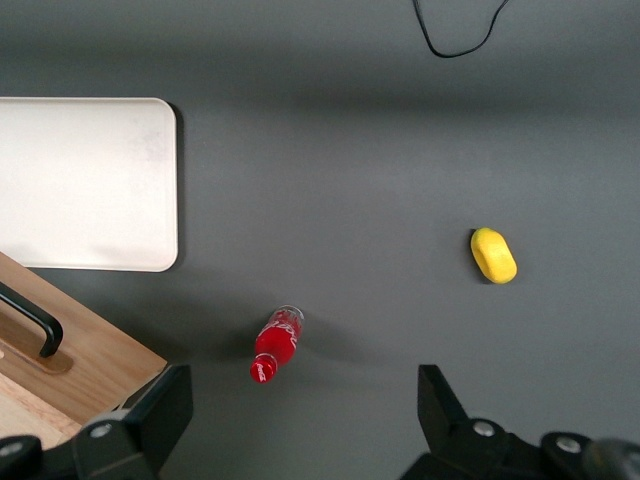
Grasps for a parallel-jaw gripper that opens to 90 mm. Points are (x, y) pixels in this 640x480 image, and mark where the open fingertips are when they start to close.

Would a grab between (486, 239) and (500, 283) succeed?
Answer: No

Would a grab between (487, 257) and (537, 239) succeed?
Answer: No

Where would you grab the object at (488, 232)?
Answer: [[465, 268], [514, 239]]

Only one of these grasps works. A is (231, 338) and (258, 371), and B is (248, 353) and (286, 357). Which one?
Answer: B

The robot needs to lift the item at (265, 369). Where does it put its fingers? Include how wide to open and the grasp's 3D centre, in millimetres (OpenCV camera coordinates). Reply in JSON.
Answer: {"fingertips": [[249, 351], [286, 369]], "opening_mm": 49, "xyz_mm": [-68, 143, 459]}

